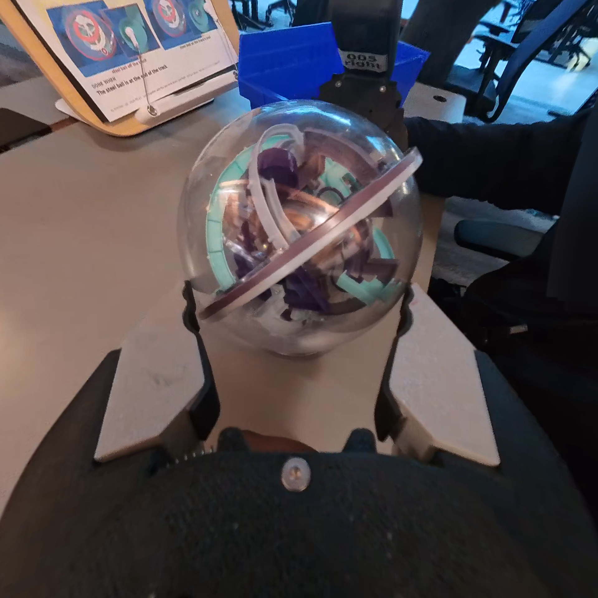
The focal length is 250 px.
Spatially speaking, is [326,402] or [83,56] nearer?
[326,402]

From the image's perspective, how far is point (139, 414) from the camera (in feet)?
0.21

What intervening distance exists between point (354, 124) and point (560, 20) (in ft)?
7.56

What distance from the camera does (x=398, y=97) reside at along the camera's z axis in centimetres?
22.3

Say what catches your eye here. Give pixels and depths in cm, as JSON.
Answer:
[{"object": "blue bin", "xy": [284, 61], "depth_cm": 47.0}, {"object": "wooden stand", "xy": [73, 93], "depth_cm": 29.1}, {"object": "beige table", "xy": [81, 226], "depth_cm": 28.6}, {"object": "maze ball", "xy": [301, 226], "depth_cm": 10.3}]

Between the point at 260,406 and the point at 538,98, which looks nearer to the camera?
the point at 260,406

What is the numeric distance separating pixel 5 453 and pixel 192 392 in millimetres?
215

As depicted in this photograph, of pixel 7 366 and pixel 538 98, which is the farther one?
pixel 538 98

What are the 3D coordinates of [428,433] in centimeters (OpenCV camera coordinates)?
(3.1, 3.2, 6.0)

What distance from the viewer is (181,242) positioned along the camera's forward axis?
0.439 ft

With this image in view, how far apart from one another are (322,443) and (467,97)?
223.3 centimetres

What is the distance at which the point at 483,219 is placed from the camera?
165.5 cm

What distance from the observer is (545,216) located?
1.75 m

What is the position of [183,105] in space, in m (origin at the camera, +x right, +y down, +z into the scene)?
(-0.172, -0.288, 0.373)

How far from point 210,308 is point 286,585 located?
0.281ft

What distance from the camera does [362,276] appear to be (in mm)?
111

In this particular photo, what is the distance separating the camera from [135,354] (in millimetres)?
81

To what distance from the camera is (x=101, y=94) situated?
1.005ft
